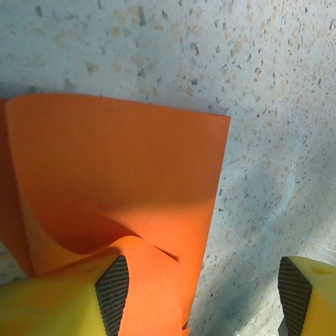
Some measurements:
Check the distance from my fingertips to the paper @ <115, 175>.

Approx. 4.3 cm

